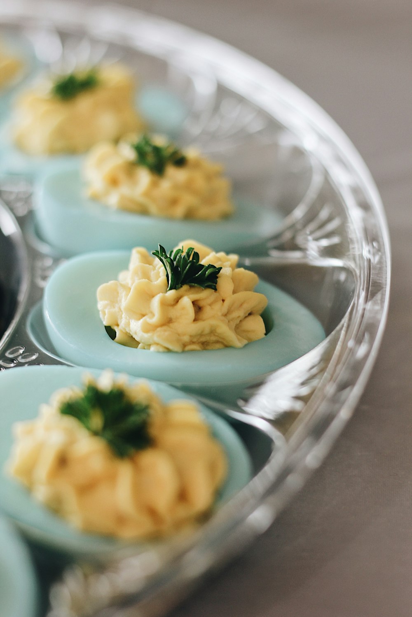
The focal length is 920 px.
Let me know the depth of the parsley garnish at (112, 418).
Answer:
Looks like 17.4 cm.
